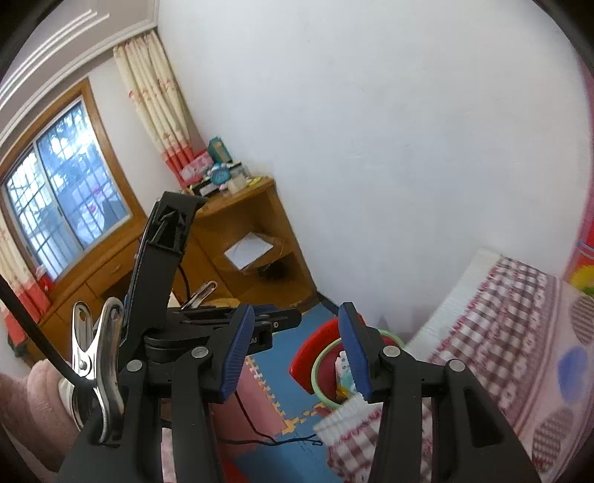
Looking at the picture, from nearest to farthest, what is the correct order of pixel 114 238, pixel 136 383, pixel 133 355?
pixel 136 383
pixel 133 355
pixel 114 238

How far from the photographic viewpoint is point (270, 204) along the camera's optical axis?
104.2 centimetres

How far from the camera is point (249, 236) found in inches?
54.27

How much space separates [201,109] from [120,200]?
3.694 ft

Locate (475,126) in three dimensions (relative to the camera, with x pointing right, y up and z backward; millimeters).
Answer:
(263, 181, -224)

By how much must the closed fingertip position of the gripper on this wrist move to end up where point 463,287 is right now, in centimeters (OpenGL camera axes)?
(24.8, -2.1, -14.5)

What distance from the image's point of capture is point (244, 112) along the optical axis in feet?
2.630

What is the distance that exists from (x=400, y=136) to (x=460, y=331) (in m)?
0.341

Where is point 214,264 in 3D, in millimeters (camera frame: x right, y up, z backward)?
(-499, -92, -1316)

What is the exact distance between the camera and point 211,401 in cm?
6.2

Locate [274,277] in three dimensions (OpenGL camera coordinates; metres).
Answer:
(-0.162, -0.194, -1.563)

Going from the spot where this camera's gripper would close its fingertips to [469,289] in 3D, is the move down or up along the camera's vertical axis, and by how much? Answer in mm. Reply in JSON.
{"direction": "down", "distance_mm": 24}

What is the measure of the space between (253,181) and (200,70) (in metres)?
0.755

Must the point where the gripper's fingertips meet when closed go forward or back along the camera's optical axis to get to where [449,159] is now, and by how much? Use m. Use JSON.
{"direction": "forward", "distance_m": 0.170}

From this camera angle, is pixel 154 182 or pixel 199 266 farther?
pixel 154 182

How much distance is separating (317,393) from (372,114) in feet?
2.046

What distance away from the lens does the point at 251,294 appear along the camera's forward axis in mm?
1515

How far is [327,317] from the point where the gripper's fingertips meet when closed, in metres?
1.209

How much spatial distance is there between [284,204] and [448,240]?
753 millimetres

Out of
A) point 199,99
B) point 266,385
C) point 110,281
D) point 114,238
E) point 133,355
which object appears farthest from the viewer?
point 114,238

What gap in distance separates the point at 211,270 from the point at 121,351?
1374 mm

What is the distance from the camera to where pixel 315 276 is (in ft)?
3.991

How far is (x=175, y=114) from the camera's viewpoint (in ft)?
4.644

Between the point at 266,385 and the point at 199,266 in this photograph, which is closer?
the point at 266,385

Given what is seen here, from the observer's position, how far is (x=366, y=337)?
8.6cm

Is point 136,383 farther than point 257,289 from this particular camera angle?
No

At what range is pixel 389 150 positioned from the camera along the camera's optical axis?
1.306 ft
